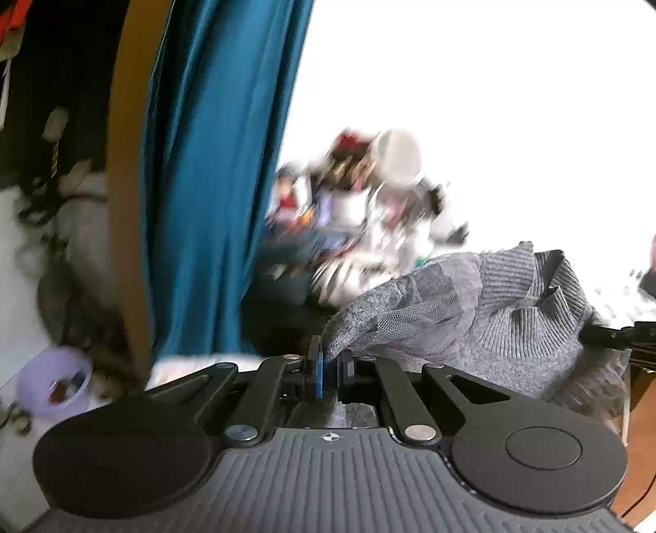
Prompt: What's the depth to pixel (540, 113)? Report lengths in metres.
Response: I'd estimate 0.948 m.

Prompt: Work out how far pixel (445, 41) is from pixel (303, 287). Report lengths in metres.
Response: My estimate is 1.121 m.

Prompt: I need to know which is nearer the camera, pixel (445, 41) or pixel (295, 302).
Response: Pixel (295, 302) is closest.

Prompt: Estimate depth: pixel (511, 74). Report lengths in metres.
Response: It's about 0.913 m away.

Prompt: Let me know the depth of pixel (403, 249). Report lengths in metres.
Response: Estimated at 0.822 m.

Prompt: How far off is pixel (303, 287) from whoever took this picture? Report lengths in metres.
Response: It's about 0.615 m away.

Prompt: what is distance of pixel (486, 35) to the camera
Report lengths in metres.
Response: Close to 0.860 m.

